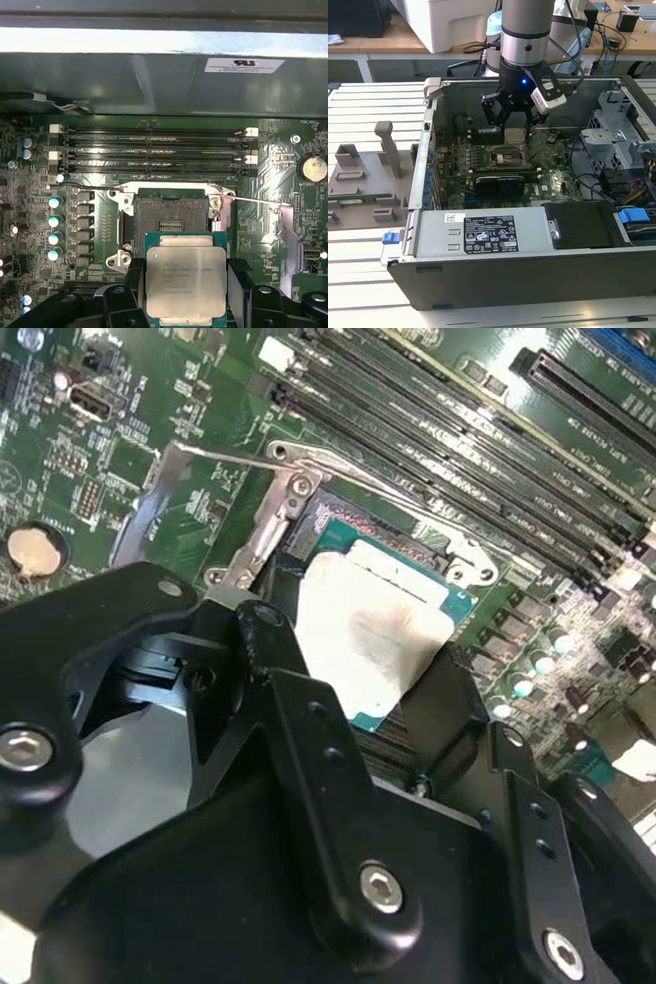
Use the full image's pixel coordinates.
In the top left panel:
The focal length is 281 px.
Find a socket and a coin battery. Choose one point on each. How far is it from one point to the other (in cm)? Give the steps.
Socket: at (170, 216), depth ≈ 22.4 cm
Coin battery: at (314, 167), depth ≈ 22.1 cm
Offset in the image plane ≈ 12.0 cm
Depth offset = 22.4 − 22.1 = 0.3 cm
Distance = √(offset in the image plane² + depth offset²) = √(12.0² + 0.3²) = 12.0 cm
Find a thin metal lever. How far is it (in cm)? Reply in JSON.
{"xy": [262, 198], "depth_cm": 22.7}
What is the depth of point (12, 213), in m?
0.23
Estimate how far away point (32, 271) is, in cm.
22.7
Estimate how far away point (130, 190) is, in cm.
22.6
